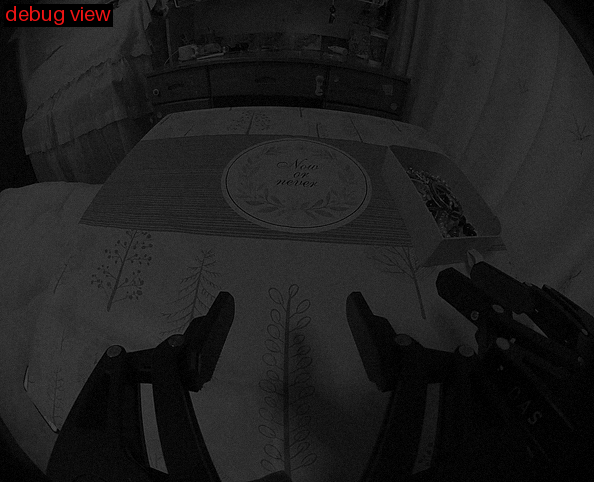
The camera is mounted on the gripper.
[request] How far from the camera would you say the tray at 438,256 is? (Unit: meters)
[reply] 0.204m
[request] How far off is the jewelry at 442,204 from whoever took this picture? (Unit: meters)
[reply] 0.231m
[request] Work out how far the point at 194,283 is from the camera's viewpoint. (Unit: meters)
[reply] 0.200m
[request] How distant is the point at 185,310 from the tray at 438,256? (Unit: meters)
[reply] 0.256m
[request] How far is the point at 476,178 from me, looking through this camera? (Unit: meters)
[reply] 0.445m
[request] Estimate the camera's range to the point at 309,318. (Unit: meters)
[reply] 0.185m
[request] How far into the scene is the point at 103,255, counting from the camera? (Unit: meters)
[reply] 0.209m
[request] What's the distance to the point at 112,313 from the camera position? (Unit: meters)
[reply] 0.168m
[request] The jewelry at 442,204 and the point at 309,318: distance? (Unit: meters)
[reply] 0.205m
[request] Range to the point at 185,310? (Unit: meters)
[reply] 0.182m
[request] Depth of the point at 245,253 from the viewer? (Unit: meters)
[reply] 0.223m
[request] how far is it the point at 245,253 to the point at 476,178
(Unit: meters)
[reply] 0.605m
